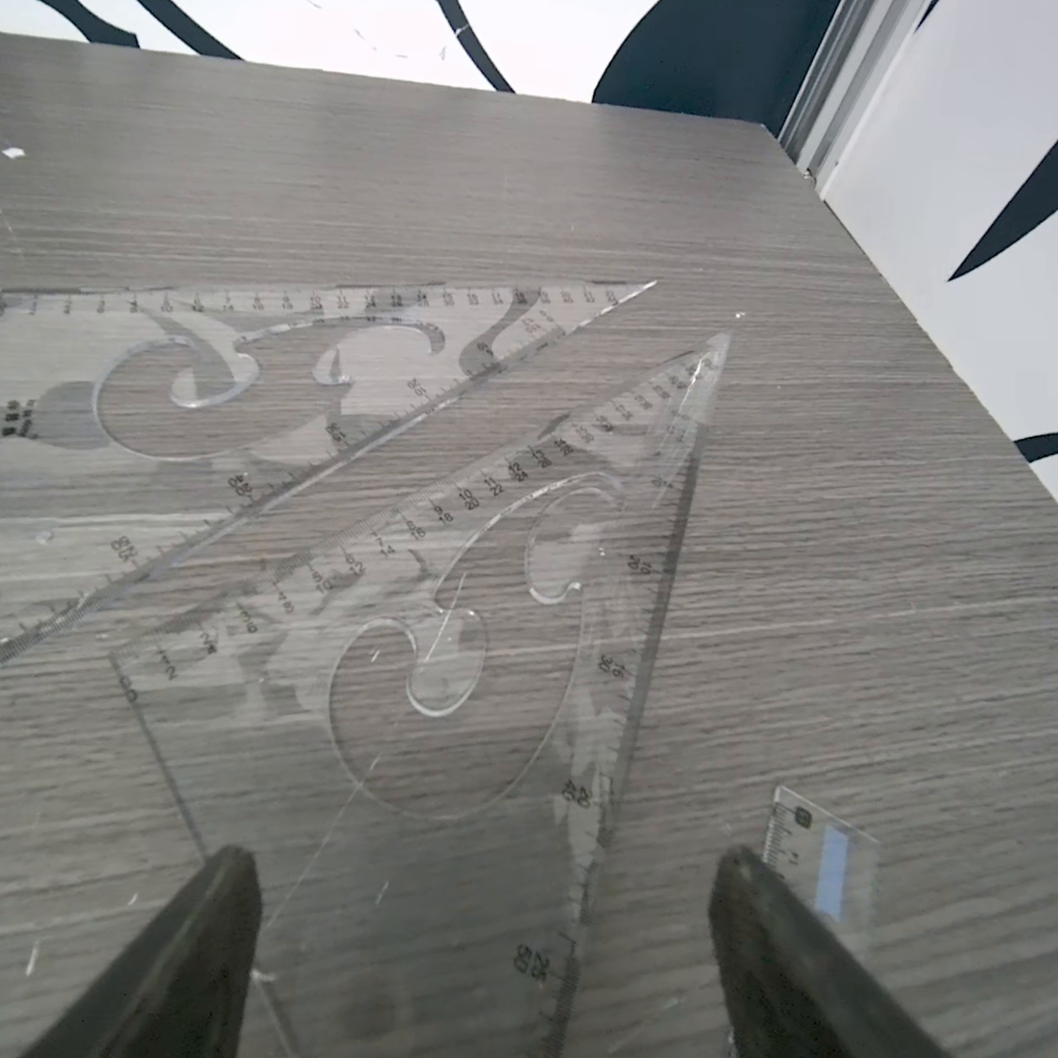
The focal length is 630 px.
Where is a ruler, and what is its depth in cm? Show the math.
Position in the image: (388, 709)
Opposite edges: (160, 625), (633, 735)
Size in the image = √((633 - 160)² + (735 - 625)²) = 486 px
Real size ≈ 12.0 cm
Depth = focal length × real size / size in the image = 630 × 12.0 / 486 = 15.6 cm
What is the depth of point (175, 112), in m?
0.301
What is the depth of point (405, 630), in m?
0.165
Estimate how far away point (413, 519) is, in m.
0.186
